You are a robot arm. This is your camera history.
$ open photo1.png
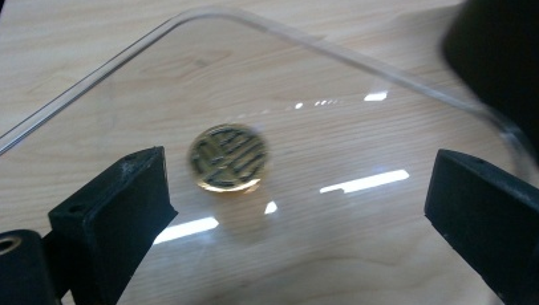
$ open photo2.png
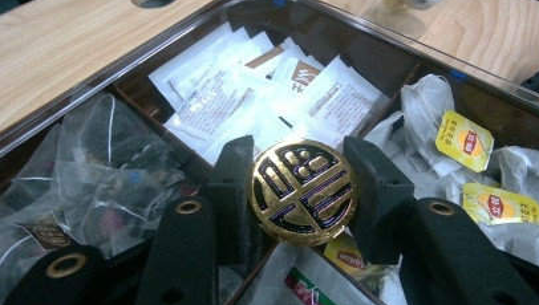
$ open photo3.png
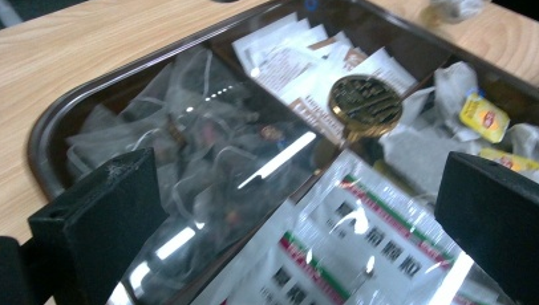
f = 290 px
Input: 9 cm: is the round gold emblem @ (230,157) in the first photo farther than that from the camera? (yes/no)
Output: yes
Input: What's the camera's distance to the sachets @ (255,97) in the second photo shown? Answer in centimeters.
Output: 18.0
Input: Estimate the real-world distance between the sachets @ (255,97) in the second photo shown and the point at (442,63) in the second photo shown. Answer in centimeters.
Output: 10.8
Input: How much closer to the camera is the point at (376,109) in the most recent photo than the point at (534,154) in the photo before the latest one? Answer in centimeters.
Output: 2.4
